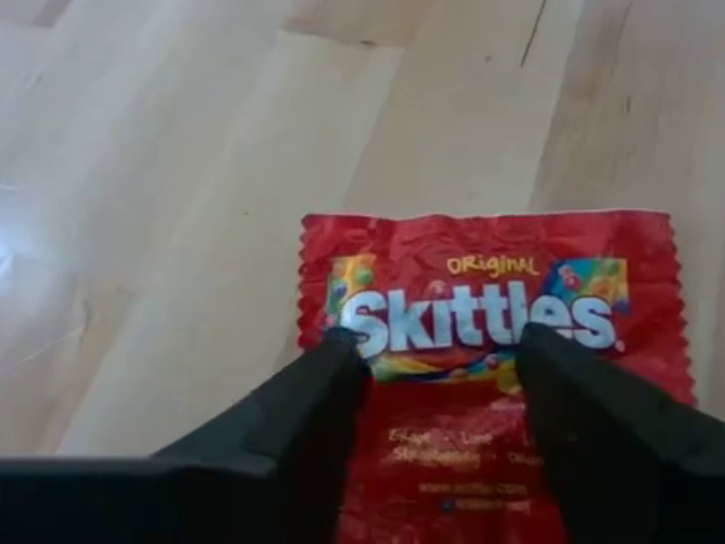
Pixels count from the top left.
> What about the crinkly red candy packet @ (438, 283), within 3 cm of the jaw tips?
yes
